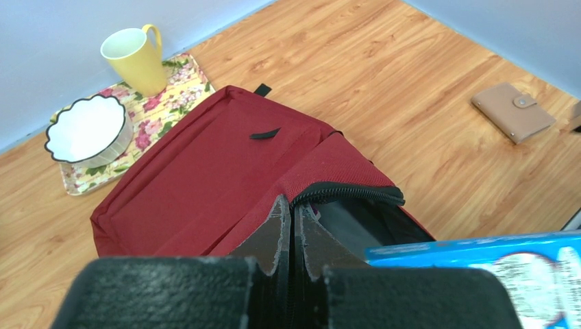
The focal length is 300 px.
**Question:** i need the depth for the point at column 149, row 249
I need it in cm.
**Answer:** Around 40.0 cm.

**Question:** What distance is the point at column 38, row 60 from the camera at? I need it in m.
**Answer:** Around 0.509 m.

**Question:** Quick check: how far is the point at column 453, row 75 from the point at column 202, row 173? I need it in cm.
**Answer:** Around 48.6 cm.

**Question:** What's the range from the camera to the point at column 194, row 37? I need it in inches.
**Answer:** Around 25.8 in.

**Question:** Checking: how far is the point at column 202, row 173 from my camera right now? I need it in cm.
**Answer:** Around 45.0 cm.

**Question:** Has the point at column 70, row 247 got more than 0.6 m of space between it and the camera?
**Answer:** No.

